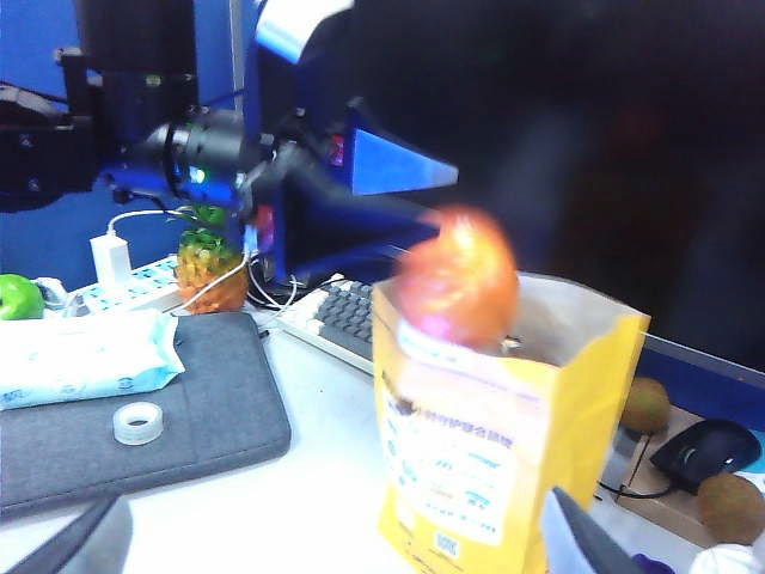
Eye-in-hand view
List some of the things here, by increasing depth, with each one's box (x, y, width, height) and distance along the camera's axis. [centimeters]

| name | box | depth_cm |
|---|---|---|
| yellow paper bag | [373, 274, 275, 300] | 36.1 |
| brown kiwi | [697, 474, 68, 71] | 47.5 |
| black monitor | [331, 0, 434, 371] | 47.9 |
| black computer mouse | [650, 419, 111, 75] | 54.8 |
| white tape roll | [112, 402, 52, 44] | 57.5 |
| white wet wipes pack | [0, 310, 184, 100] | 59.9 |
| dark gray mat | [0, 312, 290, 207] | 61.3 |
| brown kiwi | [620, 377, 51, 57] | 61.8 |
| green apple | [0, 274, 44, 45] | 68.3 |
| white keyboard | [277, 280, 96, 94] | 77.2 |
| white power adapter | [90, 233, 41, 58] | 78.8 |

